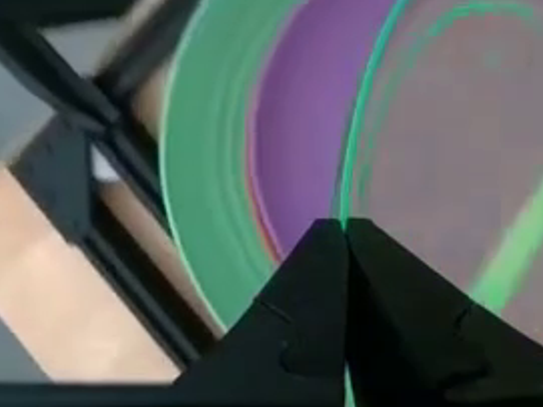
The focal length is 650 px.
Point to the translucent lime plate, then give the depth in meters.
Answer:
(517, 121), 0.257 meters

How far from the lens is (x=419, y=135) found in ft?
0.887

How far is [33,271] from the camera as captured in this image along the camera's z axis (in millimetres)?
428

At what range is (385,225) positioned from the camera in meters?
0.288

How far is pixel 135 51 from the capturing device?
1.075 feet

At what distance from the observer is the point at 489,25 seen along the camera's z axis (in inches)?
9.75

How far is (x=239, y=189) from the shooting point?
311 millimetres

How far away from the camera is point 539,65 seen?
245mm

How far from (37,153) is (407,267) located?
12.56 inches

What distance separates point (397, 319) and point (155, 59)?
10.99 inches

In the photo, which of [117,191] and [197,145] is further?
[117,191]

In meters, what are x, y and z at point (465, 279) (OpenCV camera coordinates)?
(0.084, 0.032, 0.282)

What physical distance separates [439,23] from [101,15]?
0.230 metres

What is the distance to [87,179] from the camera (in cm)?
36.1

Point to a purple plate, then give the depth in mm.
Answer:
[317, 129], 281 mm

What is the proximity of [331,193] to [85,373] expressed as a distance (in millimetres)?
240

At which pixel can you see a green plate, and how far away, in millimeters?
[207, 121], 302 millimeters

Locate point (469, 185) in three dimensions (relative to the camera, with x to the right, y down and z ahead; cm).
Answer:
(8.4, -0.8, 27.3)

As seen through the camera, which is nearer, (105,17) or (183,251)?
(183,251)

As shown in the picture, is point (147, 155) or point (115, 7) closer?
point (147, 155)
